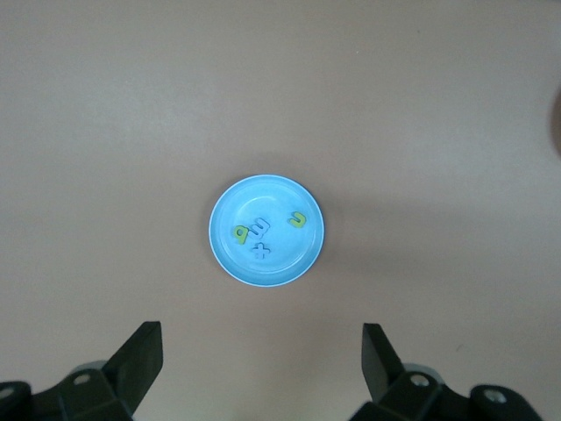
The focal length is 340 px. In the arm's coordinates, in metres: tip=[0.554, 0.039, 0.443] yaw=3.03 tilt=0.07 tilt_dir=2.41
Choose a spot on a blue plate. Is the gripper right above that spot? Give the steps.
Blue plate: pixel (266, 228)
Spot straight below the gripper: (262, 216)
Error right in the image ≈ 0.005 m
Error up in the image ≈ -0.022 m
Image right, in the arm's axes = (cos(yaw), sin(yaw)) = (cos(3.03), sin(3.03)) = (-0.994, 0.111)
Image up, in the arm's axes = (-sin(yaw), cos(yaw)) = (-0.111, -0.994)
Move = error right × image right + error up × image up = 0.005 × (-0.994, 0.111) + (-0.022) × (-0.111, -0.994) = (-0.003, 0.022) m
Goal = tip + move = (0.554, 0.039) + (-0.003, 0.022) = (0.551, 0.061) m
Distance to move = √((-0.003)² + 0.022²) = 0.022 m
Lined up (within 0.02 m)? 0.022 ≥ 0.02, so no
